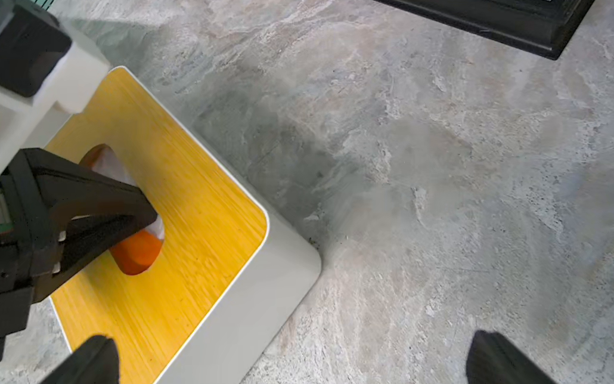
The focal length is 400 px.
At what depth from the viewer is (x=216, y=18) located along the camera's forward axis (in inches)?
16.52

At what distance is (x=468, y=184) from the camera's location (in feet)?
0.92

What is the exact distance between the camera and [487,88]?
29.4 cm

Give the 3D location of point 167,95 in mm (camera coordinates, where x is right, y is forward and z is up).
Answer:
(-148, 407, 97)

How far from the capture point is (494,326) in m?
0.25

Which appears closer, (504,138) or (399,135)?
(504,138)

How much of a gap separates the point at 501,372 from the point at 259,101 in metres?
0.30

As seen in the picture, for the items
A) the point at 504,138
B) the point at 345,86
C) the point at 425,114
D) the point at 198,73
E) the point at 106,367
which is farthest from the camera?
the point at 198,73

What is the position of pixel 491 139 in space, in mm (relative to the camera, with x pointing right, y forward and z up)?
(127, 283, 36)

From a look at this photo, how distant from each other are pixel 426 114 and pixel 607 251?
0.13 m

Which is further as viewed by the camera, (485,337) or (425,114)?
(425,114)

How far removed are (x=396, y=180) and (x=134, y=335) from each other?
0.632 feet

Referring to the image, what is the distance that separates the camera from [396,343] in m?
0.27

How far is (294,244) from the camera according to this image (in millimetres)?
257

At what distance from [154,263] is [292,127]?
154mm

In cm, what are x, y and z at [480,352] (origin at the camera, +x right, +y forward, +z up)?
(3.8, 9.8, -3.2)

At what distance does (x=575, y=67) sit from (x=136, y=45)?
1.431 ft

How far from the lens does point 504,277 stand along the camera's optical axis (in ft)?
0.84

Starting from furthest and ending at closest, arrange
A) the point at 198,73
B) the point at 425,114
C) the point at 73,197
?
the point at 198,73
the point at 425,114
the point at 73,197

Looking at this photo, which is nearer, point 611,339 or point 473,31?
point 611,339

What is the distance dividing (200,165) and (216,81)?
0.16 meters

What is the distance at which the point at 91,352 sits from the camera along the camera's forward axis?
0.09 m

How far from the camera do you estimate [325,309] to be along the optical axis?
287mm
